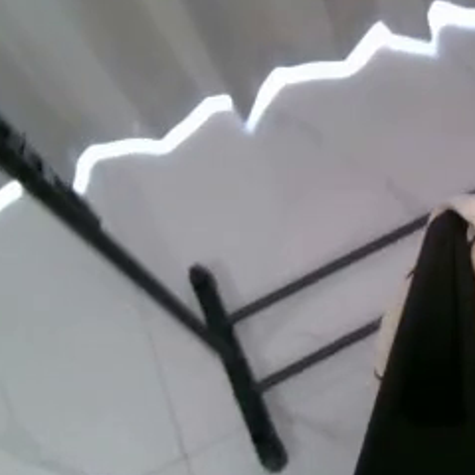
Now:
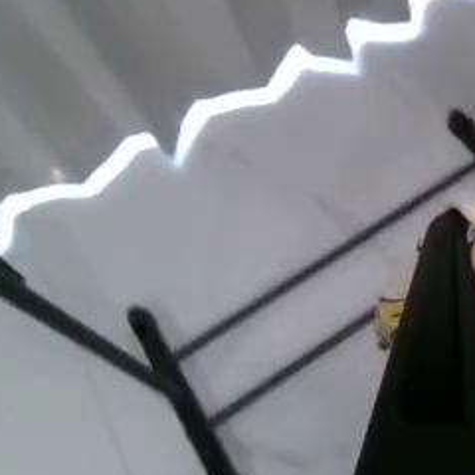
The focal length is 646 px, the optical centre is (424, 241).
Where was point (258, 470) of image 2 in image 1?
[298, 438]
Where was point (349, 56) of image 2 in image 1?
[428, 38]
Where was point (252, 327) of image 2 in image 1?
[307, 297]
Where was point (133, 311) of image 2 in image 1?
[195, 270]
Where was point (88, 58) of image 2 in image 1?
[176, 18]
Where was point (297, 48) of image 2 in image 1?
[379, 25]
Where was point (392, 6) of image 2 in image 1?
out of view
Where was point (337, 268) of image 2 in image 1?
[397, 248]
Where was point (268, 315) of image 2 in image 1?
[324, 287]
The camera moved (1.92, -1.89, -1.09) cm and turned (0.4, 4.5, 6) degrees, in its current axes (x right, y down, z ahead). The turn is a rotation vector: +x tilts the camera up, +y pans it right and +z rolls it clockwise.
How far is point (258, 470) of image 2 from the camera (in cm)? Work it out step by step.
Same point in image 1: (298, 438)
Lens distortion: small
Corrected for the turn = (298, 438) rotated by (-0.4, -4.5, -6) degrees = (266, 461)
Parallax in y = 461 − 470 = -9 px, too small to triangulate
Depth by eye ≈ 102.8 cm
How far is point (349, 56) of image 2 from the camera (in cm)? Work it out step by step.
Same point in image 1: (428, 38)
Lens distortion: small
Corrected for the turn = (428, 38) rotated by (-0.4, -4.5, -6) degrees = (356, 46)
Parallax in y = 46 − 56 = -10 px
Pixels from centre = 46 − 241 = -195 px
Depth = (focal length × move down − pixels from centre × move ahead) ÷ parallax = (646 × (-1.89) − (-195) × (-1.09)) ÷ (-10) = (-1220.94 − 212.55) ÷ (-10) = -1433.49 ÷ (-10) = 143.3 cm
